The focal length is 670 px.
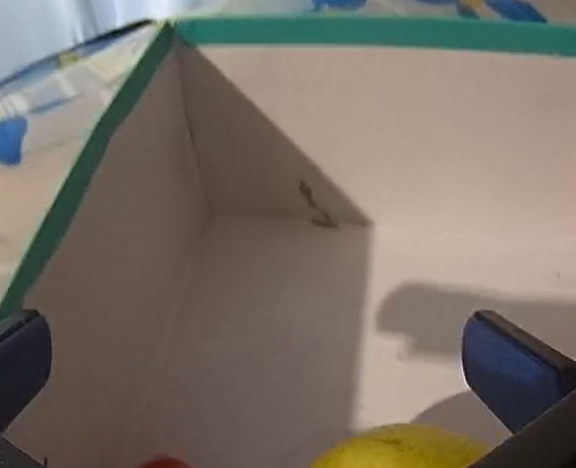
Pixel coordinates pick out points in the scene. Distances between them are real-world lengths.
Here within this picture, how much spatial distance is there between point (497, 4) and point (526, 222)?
0.705 ft

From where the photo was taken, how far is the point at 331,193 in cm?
29.9

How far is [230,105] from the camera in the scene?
27.0 centimetres

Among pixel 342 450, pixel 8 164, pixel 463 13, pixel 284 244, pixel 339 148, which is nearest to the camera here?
pixel 342 450

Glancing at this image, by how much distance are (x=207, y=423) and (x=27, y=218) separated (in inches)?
6.01

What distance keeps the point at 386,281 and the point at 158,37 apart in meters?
0.14

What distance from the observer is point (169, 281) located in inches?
10.87

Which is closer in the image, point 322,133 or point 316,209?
point 322,133

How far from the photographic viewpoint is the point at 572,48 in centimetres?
22.5

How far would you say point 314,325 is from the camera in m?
0.28

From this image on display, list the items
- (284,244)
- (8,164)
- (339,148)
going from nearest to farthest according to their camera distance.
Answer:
(339,148) → (284,244) → (8,164)

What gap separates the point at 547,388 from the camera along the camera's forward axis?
0.10 m

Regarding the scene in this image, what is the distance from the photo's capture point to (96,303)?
0.21 metres

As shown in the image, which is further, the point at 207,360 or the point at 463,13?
the point at 463,13

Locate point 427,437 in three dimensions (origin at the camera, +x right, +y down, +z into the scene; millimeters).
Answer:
(39, 58, 181)

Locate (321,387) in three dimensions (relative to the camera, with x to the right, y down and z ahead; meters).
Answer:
(0.013, 0.060, 0.255)

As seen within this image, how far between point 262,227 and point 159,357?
0.08 m

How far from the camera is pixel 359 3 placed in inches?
16.74

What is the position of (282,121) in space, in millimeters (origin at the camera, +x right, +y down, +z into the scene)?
(-2, -46, 273)

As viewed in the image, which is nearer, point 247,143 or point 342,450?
point 342,450

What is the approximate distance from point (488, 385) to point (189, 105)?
18.9cm

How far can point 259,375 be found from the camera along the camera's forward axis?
26.1 cm

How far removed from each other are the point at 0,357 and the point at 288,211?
21.4 centimetres
